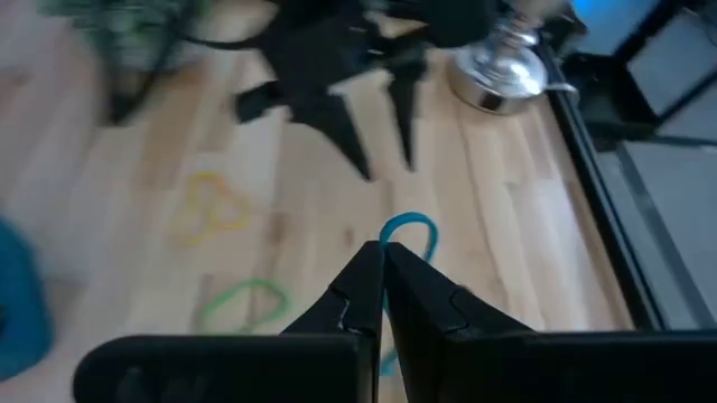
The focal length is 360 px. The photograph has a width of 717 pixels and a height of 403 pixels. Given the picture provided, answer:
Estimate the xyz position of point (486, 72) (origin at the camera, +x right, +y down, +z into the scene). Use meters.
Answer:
(0.165, -0.161, 0.458)

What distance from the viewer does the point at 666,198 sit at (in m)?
1.61

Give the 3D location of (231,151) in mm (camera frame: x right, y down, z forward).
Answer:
(-131, -51, 383)

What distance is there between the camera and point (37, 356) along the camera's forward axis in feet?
0.84

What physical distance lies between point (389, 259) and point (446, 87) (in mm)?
439

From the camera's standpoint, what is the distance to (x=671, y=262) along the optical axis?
4.711 feet

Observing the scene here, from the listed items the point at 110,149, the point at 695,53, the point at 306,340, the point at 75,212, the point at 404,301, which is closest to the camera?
the point at 306,340

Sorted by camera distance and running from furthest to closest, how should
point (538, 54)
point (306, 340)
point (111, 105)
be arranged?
point (538, 54), point (111, 105), point (306, 340)

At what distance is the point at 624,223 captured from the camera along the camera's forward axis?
1.268 ft

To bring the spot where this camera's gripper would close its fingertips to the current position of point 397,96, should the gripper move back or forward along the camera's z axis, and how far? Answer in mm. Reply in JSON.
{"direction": "forward", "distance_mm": 135}

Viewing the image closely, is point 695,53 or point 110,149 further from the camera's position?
point 695,53

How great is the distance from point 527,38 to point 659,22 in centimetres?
156.8

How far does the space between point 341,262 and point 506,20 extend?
1.113ft

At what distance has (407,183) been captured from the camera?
396mm

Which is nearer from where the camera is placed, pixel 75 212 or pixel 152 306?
pixel 152 306

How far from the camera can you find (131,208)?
0.34 metres

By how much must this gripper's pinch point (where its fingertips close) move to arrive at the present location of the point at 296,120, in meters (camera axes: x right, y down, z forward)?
(-0.053, -0.075, 0.151)

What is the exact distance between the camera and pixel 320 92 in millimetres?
252

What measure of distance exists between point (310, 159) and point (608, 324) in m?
0.34

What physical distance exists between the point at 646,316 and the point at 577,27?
1.451ft

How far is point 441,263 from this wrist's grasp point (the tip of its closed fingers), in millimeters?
258

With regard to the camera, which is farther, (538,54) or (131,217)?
(538,54)

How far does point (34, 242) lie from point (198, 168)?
0.15 metres

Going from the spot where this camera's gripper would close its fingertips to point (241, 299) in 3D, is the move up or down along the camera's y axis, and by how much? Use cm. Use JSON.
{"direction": "down", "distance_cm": 6.5}

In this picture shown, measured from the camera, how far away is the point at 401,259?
0.300ft

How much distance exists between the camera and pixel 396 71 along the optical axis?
238 mm

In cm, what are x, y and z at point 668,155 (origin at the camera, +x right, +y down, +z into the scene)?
(151.7, -21.8, 175.6)
